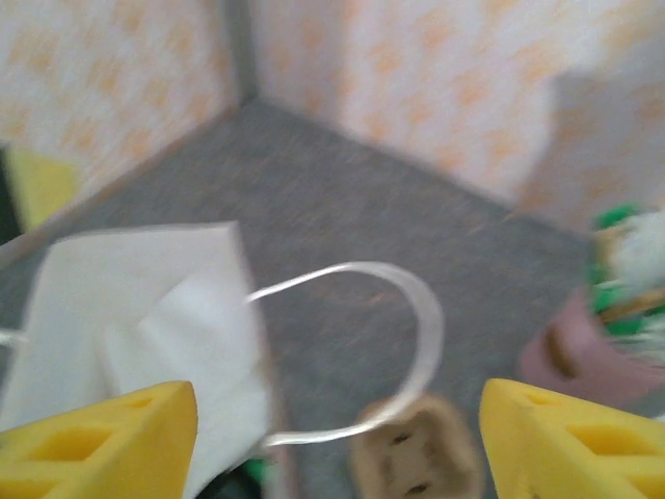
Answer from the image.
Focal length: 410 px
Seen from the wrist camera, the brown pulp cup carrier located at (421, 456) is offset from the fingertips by 0.082 m to the right.
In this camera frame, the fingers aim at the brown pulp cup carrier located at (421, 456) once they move down.
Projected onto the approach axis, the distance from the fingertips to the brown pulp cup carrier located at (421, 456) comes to 0.194 m.
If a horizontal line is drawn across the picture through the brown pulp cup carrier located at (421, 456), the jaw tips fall above it.
